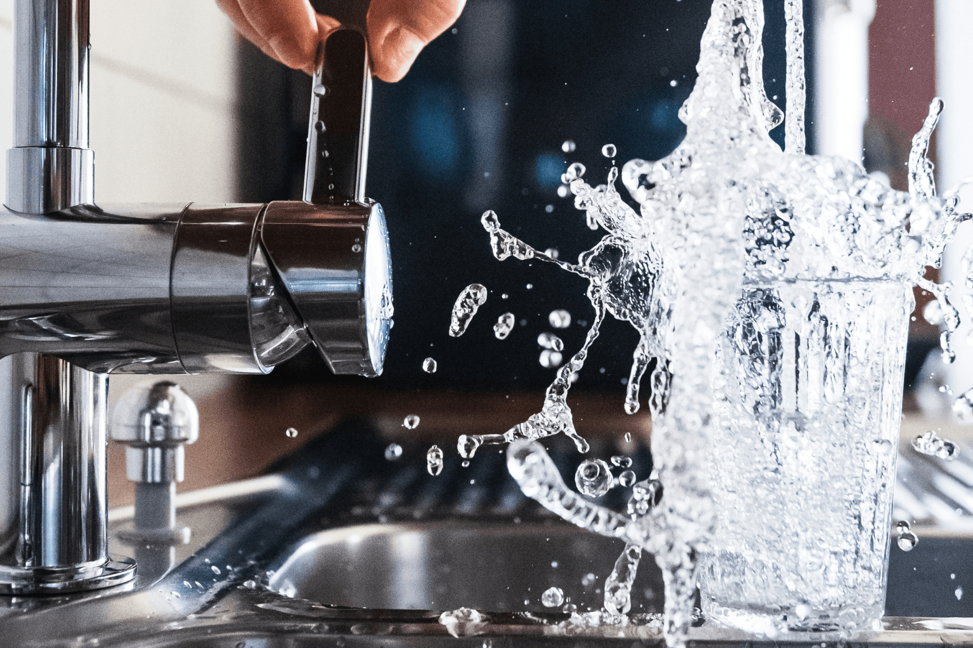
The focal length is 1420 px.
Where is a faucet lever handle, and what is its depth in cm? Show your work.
Location: (339, 121)
Edges: (333, 202), (346, 29)
Apparent span = √((346 − 333)² + (202 − 29)²) = 173 px
Physical span ≈ 5.5 cm
Depth = focal length × physical span ÷ apparent span = 1420 × 5.5 ÷ 173 = 45.1 cm
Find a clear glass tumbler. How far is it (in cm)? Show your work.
Location: (805, 455)
Edges: (784, 631), (825, 283)
Apparent span = √((825 − 784)² + (631 − 283)²) = 350 px
Physical span ≈ 11.2 cm
Depth = focal length × physical span ÷ apparent span = 1420 × 11.2 ÷ 350 = 45.4 cm
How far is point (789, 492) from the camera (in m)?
0.454
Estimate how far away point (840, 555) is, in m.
0.453
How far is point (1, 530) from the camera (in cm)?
45.4
